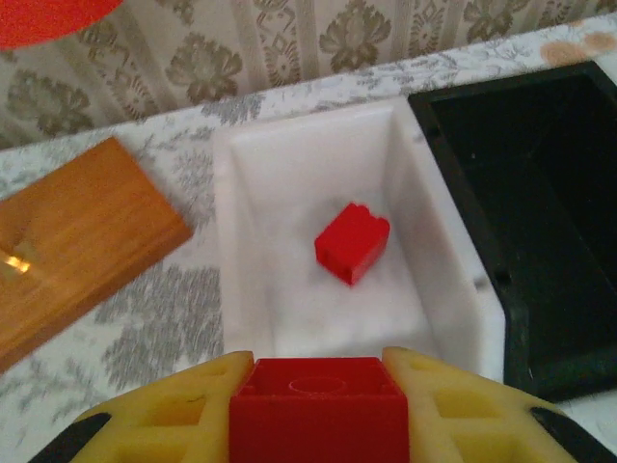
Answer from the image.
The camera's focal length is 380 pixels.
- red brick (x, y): (x=318, y=417)
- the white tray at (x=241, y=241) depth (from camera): 0.198 m
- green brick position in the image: Can't see any green brick
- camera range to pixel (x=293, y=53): 0.346 m
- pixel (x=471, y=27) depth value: 0.368 m
